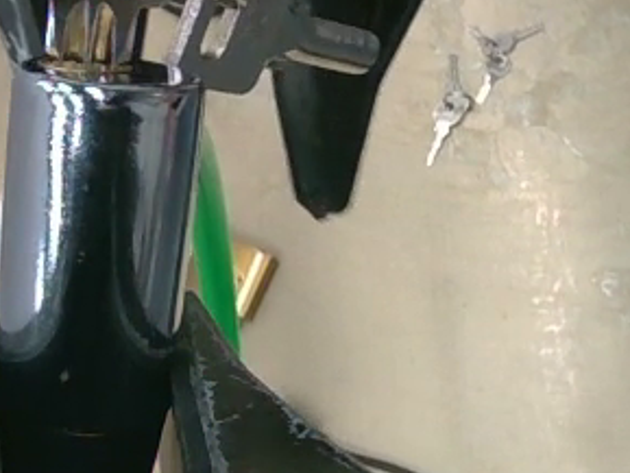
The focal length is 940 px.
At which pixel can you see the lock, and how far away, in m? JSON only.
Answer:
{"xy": [88, 216], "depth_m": 0.097}

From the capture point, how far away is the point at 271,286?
2.035ft

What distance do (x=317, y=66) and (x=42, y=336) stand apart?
0.226ft

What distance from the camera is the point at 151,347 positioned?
0.106m

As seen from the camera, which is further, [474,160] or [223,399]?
[474,160]

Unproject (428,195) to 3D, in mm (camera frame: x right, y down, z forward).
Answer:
(66, -27, 600)

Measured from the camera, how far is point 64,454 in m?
0.105

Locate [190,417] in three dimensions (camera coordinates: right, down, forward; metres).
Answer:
(-0.013, 0.018, 0.093)

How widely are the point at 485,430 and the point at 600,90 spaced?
0.685 ft

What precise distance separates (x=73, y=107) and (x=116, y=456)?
41mm

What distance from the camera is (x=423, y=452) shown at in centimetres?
55.4

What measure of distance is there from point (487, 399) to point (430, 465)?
4.8 centimetres

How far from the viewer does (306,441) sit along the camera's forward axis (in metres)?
0.089

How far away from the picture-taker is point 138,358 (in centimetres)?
10.4

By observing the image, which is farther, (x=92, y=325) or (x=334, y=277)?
(x=334, y=277)

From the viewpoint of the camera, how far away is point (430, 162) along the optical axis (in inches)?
23.92

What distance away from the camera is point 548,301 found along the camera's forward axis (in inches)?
21.86

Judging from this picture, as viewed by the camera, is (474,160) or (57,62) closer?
(57,62)
